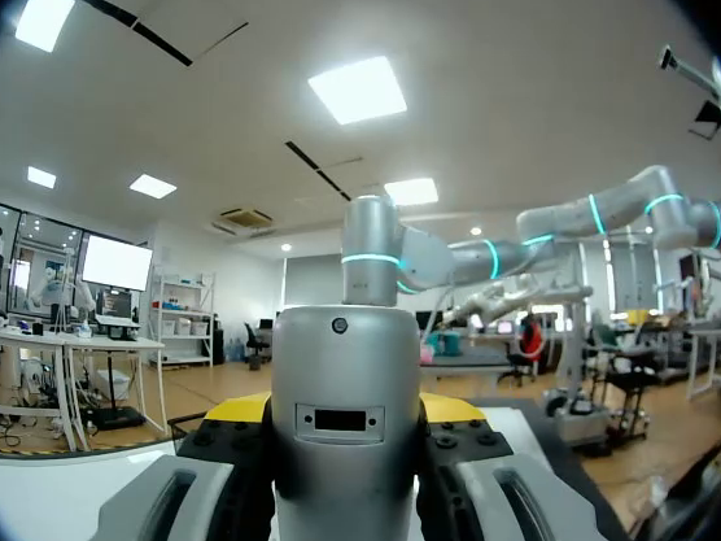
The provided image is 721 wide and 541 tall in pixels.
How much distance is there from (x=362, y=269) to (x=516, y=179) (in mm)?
3293

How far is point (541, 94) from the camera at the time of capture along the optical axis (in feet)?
4.93

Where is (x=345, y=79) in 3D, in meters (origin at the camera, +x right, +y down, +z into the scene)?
(-0.091, -1.344, 1.594)

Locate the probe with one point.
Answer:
(344, 397)

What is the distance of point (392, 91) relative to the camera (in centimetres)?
170.9

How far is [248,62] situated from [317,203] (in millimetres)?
2475

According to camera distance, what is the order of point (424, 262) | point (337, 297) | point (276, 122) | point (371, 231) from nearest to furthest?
point (371, 231)
point (424, 262)
point (276, 122)
point (337, 297)

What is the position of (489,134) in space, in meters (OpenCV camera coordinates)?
(1.227, -1.290, 2.164)

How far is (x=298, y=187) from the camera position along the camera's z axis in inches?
131.13

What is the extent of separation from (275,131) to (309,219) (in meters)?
2.28

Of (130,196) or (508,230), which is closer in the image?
(130,196)

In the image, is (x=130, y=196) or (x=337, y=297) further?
(x=337, y=297)

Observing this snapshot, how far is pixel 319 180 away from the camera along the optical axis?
3207mm

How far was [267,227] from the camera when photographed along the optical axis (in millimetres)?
4750

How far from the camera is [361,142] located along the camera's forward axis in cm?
245.4

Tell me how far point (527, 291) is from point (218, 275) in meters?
5.37

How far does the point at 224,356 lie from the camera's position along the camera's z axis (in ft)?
16.32

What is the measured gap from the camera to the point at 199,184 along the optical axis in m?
3.03
